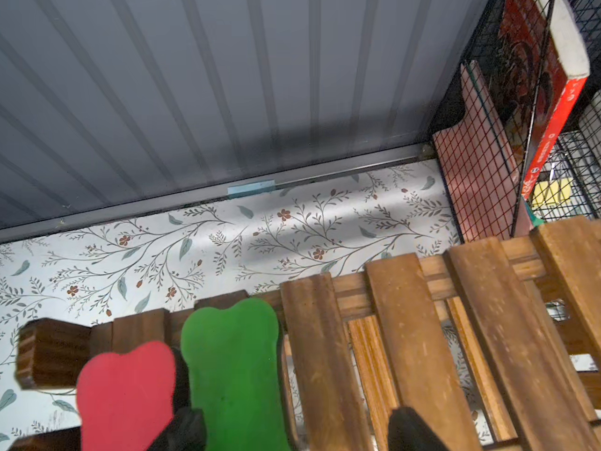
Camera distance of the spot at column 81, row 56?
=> 12 in
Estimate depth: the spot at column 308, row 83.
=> 15 in
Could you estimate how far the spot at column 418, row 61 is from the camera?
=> 15 in
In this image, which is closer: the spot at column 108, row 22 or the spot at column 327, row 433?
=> the spot at column 327, row 433
